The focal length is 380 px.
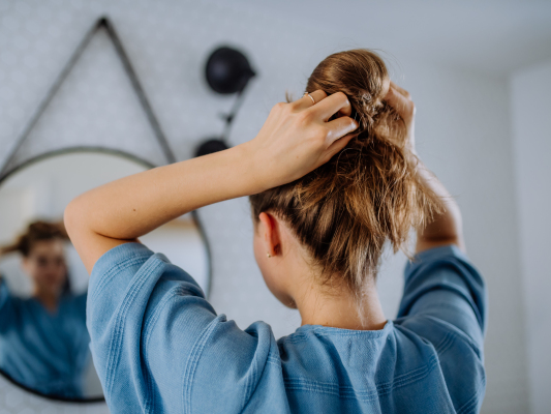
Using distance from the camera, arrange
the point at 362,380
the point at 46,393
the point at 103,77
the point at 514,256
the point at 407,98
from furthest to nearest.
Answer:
1. the point at 514,256
2. the point at 103,77
3. the point at 46,393
4. the point at 407,98
5. the point at 362,380

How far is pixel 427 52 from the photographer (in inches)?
68.5

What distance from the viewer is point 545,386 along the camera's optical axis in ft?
6.07

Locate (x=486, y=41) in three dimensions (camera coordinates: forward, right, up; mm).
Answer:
(1671, 899, 704)

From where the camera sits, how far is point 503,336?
6.09 ft

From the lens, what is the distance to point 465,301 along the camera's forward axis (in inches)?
26.1

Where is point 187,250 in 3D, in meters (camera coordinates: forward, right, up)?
(1.16, -0.27, -0.13)

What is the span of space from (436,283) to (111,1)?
46.3 inches

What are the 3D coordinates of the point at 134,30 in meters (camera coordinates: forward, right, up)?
(1.18, -0.44, 0.55)

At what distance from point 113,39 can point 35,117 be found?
32 centimetres

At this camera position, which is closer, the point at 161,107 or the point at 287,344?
the point at 287,344

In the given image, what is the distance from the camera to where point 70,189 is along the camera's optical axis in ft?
3.34

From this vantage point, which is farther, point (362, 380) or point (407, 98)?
point (407, 98)

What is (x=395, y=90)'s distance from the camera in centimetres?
55

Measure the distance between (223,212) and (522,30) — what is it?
1410 millimetres

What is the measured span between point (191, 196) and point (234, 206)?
861 millimetres

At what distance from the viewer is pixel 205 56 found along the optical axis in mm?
1277

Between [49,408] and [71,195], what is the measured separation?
56 centimetres

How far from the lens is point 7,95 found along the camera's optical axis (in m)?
1.00

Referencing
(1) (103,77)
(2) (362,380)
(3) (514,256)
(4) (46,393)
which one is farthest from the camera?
(3) (514,256)

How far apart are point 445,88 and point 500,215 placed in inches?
26.8

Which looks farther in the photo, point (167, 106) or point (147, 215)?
point (167, 106)

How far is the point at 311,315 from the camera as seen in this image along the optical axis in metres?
0.54
